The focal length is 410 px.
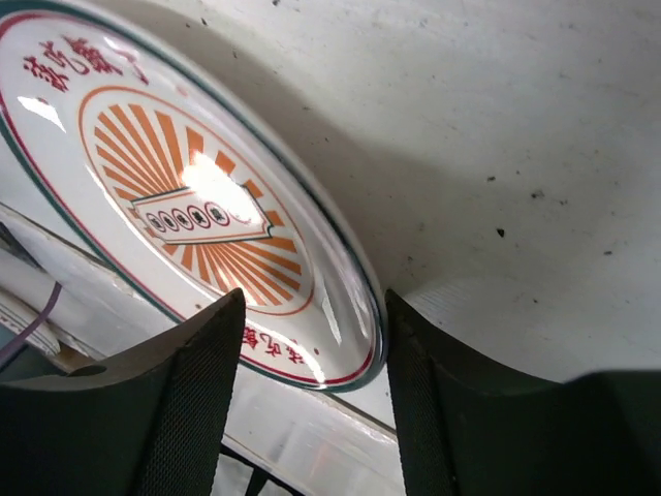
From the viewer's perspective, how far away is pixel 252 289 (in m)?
0.176

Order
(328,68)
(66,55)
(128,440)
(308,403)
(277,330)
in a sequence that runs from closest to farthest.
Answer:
1. (128,440)
2. (328,68)
3. (66,55)
4. (277,330)
5. (308,403)

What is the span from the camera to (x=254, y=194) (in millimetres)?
129

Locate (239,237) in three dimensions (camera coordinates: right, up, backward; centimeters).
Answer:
(-3.4, 0.6, -15.1)

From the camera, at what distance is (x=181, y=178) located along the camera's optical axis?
14.3 centimetres

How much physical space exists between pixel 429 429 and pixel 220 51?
103 mm

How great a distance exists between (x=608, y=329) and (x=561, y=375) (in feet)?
0.106

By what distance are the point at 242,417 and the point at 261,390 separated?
17.0cm

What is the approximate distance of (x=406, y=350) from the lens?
10.4 centimetres

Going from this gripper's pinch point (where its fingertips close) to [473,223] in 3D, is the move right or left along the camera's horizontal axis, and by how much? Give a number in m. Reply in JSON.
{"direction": "right", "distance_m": 0.044}

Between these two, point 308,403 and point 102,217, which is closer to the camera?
point 102,217

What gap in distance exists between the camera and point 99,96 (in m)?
0.129

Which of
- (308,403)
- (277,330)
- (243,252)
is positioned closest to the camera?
(243,252)

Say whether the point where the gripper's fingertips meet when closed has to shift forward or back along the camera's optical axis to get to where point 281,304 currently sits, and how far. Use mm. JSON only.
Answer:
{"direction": "forward", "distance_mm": 22}

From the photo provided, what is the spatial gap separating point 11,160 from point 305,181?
219 mm

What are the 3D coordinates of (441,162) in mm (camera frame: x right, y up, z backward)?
(27, 22, -97)

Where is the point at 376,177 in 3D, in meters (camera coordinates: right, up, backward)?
(0.012, 0.021, -0.110)

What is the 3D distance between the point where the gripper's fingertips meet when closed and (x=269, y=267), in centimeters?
2.2

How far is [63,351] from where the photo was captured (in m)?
0.876

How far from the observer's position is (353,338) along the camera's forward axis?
15.0 centimetres

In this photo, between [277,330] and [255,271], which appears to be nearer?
[255,271]

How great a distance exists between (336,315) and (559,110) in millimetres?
99

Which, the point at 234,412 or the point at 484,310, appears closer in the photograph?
the point at 484,310

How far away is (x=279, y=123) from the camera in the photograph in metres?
0.112

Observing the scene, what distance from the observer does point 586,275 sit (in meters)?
0.100

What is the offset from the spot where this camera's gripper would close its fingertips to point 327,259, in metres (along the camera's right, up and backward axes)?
(0.005, 0.015, 0.020)
